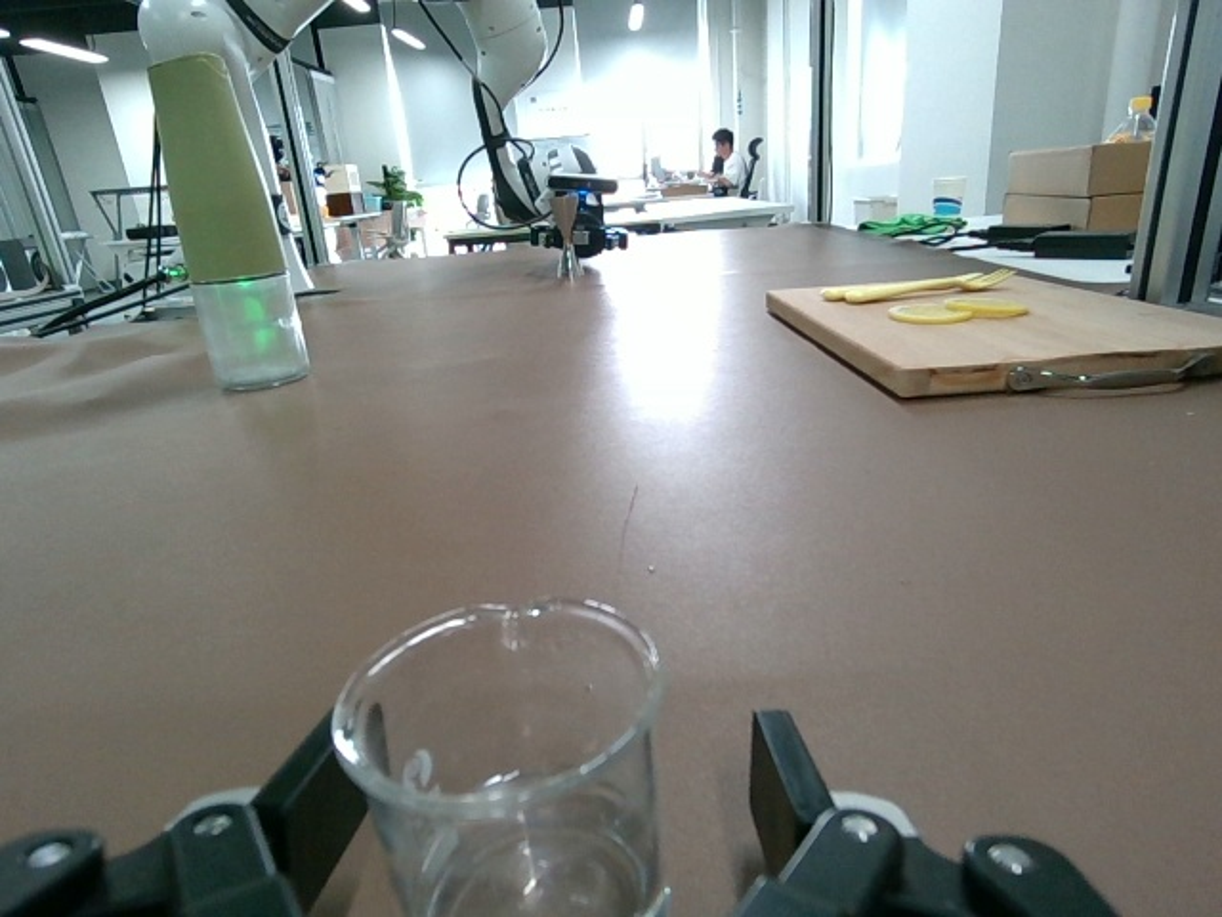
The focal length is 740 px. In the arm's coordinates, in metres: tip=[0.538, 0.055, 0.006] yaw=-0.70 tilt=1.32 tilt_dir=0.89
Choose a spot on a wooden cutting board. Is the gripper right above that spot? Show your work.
Wooden cutting board: pixel (1075, 333)
Where the gripper would land: (573, 767)
Gap right in the image ≈ 0.307 m
Gap up in the image ≈ 0.329 m
Image right, in the arm's axes = (cos(yaw), sin(yaw)) = (cos(-0.70), sin(-0.70)) = (0.765, -0.644)
Image up, in the arm's axes = (-sin(yaw), cos(yaw)) = (0.644, 0.765)
Move = gap right × image right + gap up × image up = 0.307 × (0.765, -0.644) + 0.329 × (0.644, 0.765) = (0.447, 0.054) m
New position = tip + move = (0.538, 0.055) + (0.447, 0.054) = (0.985, 0.109) m
Length of the move = √(0.447² + 0.054²) = 0.450 m
Lined up (within 0.02 m)? 0.450 ≥ 0.02, so no
